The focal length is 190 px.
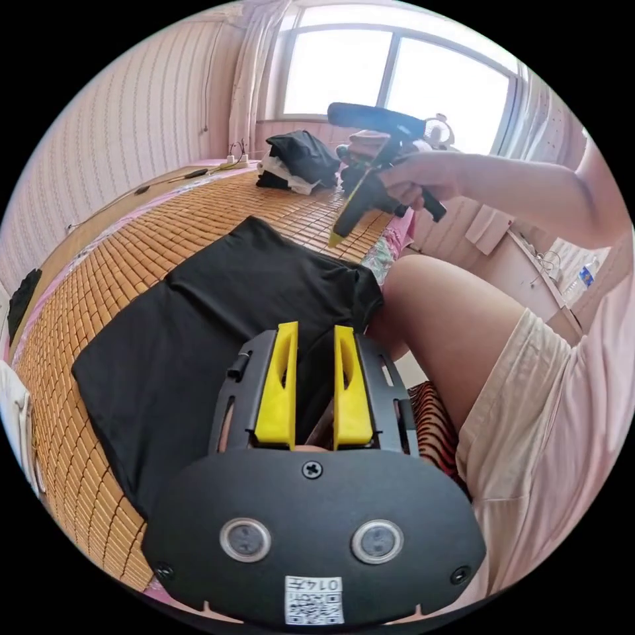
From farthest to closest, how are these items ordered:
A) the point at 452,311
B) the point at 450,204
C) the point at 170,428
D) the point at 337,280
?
the point at 450,204 → the point at 337,280 → the point at 452,311 → the point at 170,428

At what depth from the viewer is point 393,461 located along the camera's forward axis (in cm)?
4.6

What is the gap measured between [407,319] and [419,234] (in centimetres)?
150.6

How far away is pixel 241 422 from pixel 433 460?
0.227 meters

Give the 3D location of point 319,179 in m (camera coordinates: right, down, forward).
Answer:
(0.002, -0.505, 0.539)

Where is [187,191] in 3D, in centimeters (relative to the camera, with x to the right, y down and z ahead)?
(-57.7, -57.8, 56.6)

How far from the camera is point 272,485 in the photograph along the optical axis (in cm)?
4.0

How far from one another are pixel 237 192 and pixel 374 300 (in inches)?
25.17

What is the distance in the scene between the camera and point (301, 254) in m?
0.322

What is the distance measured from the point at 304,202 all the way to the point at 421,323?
490mm

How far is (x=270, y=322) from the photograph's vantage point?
23.6cm

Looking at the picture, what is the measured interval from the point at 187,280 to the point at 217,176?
0.881 m

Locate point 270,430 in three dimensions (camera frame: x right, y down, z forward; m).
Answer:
(-0.018, 0.039, 0.060)

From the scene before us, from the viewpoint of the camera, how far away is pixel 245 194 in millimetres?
533

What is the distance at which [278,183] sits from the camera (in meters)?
0.570

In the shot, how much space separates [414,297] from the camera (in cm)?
27.9

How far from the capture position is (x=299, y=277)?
0.289 meters

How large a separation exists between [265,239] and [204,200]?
0.427m

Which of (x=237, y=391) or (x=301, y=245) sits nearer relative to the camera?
(x=237, y=391)

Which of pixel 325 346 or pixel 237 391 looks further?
pixel 325 346

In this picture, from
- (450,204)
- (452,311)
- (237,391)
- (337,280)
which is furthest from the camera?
(450,204)

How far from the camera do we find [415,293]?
0.280 m

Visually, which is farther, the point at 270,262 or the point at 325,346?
the point at 270,262
